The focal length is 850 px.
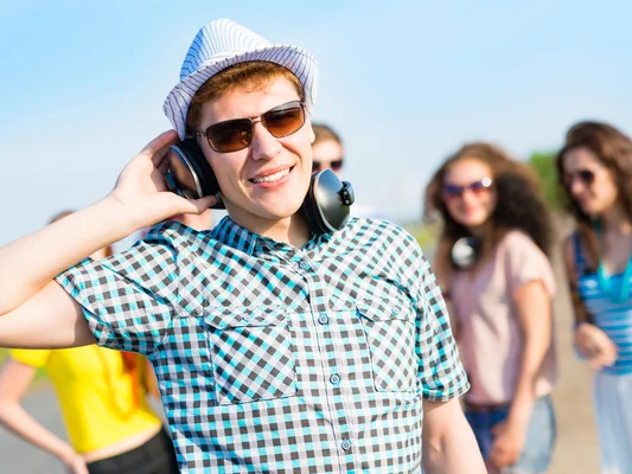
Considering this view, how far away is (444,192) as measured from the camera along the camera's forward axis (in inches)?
205

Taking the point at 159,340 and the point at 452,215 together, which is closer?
the point at 159,340

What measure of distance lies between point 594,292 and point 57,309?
3.37 m

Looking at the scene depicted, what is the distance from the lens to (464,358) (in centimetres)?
485

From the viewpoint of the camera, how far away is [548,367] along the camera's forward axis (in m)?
4.80

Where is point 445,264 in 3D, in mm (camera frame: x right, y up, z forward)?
(786, -170, 5177)

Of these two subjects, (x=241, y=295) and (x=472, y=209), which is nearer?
(x=241, y=295)

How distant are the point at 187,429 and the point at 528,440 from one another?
9.96ft

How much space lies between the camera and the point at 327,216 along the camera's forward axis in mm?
2334

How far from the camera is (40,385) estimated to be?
1314 cm

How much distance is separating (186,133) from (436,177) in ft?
10.3

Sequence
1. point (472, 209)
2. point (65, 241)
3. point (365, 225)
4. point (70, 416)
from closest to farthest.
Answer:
1. point (65, 241)
2. point (365, 225)
3. point (70, 416)
4. point (472, 209)

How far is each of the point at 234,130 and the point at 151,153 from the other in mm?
291

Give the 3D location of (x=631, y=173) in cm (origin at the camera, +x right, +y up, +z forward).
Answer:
(173, 35, 467)

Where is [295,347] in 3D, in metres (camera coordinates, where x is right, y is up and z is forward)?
(-0.05, -0.28, 2.16)

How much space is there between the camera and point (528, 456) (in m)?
4.72

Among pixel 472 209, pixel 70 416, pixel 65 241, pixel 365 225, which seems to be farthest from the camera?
pixel 472 209

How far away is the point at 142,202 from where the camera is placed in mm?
2238

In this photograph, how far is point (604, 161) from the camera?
15.4 ft

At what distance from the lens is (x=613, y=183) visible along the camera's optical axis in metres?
4.70

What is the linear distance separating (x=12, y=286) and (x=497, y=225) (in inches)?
140

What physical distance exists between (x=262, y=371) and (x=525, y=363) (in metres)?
2.86
